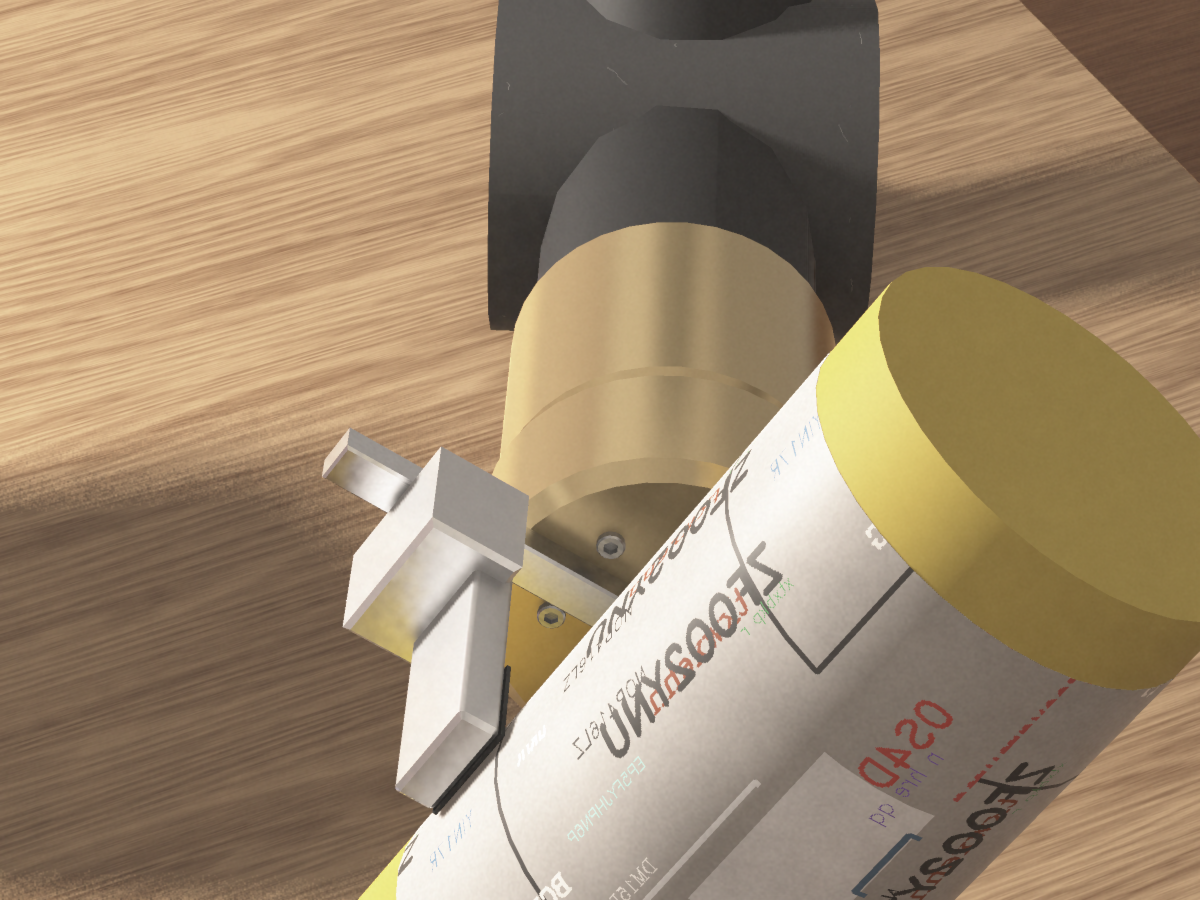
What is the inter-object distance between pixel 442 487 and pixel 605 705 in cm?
7.1

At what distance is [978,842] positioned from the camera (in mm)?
560

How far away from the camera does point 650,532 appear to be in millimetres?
651

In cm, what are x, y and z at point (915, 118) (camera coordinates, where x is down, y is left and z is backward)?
(-10.2, -9.7, -117.7)

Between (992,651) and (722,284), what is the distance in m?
0.178

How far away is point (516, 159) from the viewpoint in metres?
0.755

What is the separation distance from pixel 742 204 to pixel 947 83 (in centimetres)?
47.2

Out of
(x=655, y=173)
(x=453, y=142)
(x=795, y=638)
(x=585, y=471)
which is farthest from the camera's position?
(x=453, y=142)

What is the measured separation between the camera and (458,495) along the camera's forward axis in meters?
0.627

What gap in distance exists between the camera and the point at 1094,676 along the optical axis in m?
0.537

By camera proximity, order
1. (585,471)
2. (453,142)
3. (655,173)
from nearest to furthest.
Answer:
(585,471) → (655,173) → (453,142)

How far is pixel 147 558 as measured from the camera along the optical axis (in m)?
1.024

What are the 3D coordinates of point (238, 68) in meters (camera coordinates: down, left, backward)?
(-0.118, 0.112, -1.189)

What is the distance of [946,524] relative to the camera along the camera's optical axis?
0.527 metres

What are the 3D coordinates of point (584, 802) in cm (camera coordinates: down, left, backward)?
(5.2, 0.2, -56.9)

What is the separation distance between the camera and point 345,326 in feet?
3.601

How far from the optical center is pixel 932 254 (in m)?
1.128

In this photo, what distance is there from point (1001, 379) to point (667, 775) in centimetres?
7.5

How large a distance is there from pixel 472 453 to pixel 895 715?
525 millimetres

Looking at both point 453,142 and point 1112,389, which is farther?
point 453,142

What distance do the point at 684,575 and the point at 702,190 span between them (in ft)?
0.595

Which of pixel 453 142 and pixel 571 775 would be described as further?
pixel 453 142
